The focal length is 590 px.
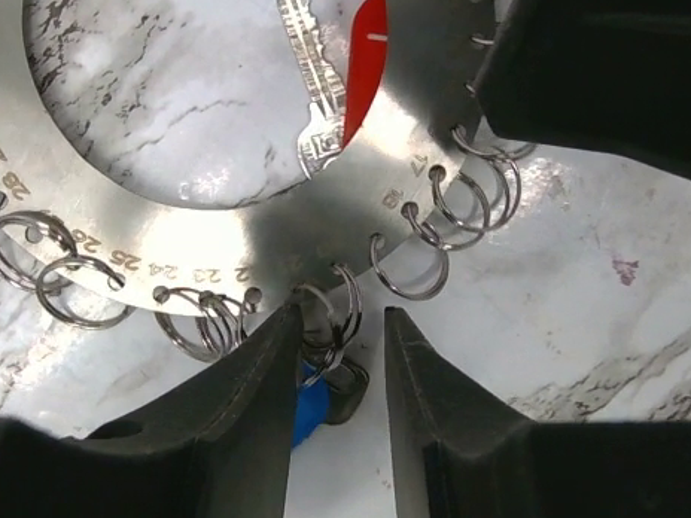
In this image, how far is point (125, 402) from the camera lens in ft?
0.530

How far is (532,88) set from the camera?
9.3 cm

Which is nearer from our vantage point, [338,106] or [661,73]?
[661,73]

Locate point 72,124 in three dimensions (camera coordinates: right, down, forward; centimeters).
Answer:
(-6.9, -3.4, 14.8)

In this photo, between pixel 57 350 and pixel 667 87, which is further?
pixel 57 350

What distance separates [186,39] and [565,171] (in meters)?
0.104

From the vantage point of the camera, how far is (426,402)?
86mm

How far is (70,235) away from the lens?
152 mm

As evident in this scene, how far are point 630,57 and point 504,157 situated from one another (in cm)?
7.9

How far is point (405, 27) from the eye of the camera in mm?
144

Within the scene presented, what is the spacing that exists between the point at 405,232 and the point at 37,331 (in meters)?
0.101

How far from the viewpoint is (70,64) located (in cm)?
14.5

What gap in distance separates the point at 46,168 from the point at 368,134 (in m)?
0.082

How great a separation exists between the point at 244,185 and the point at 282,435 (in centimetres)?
6.8

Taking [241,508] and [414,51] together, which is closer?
[241,508]

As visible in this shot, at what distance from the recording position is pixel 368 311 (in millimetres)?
158

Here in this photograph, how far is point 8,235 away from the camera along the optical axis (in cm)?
15.2

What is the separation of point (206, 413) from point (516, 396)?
0.359 feet

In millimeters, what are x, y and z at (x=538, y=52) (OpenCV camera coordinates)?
(29, -31, 86)

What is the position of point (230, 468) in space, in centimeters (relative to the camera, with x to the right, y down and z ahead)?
(-1.4, 2.6, 7.2)

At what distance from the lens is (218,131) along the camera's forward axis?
0.149 metres
